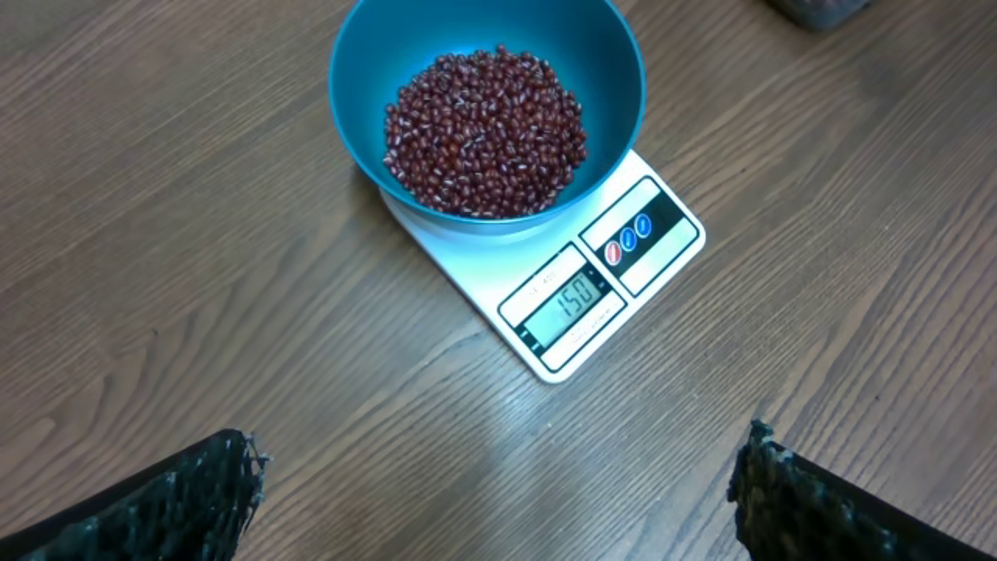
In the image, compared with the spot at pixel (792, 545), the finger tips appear higher.
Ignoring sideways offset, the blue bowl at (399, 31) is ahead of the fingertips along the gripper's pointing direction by 268 mm.
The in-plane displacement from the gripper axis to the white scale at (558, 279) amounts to 37 mm to the right and 69 mm down.
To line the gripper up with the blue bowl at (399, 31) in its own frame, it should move 61 mm to the left and 74 mm up.
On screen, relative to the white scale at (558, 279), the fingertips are lower.
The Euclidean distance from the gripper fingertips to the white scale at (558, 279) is 235 mm.
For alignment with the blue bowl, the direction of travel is left.
